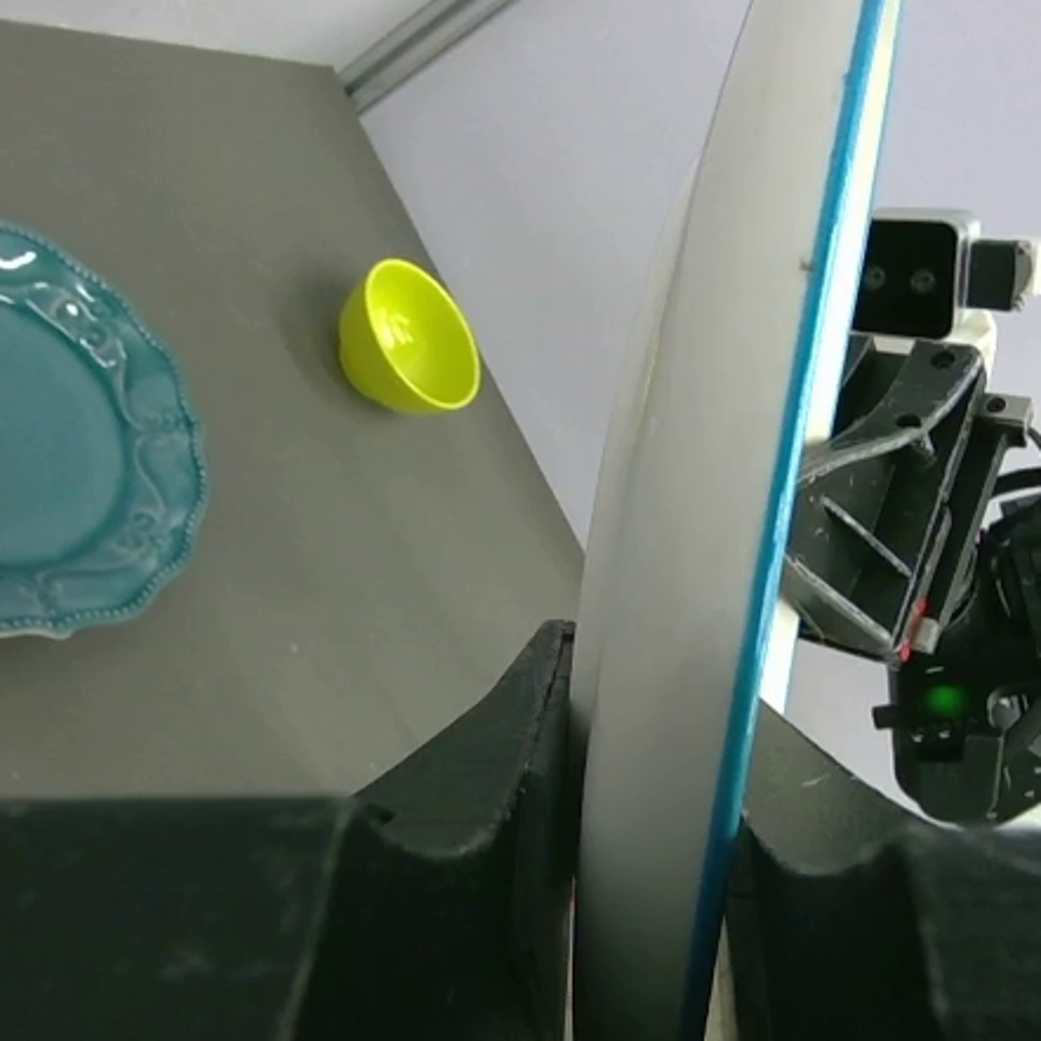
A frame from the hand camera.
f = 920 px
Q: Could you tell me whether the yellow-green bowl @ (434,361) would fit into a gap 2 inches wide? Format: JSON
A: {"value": false}
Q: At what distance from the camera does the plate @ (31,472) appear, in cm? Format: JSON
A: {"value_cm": 42}
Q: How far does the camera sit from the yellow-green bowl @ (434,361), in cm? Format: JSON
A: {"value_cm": 68}
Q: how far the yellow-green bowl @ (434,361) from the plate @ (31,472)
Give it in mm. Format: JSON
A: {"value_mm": 308}
